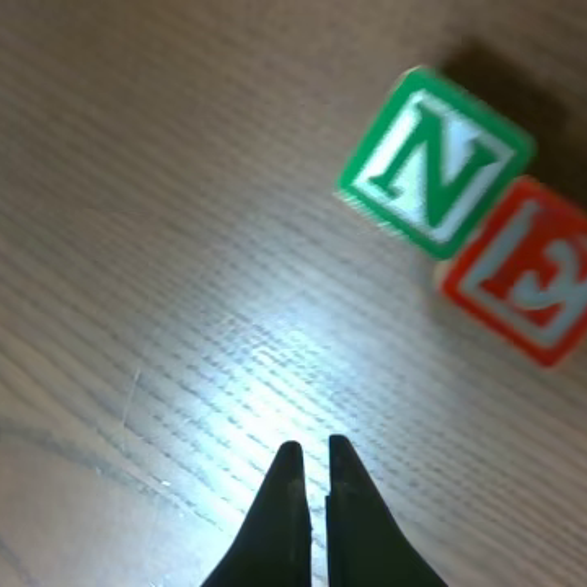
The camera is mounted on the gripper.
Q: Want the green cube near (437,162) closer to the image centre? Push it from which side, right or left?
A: right
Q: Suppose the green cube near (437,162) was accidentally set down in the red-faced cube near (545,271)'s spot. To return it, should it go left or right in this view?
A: left
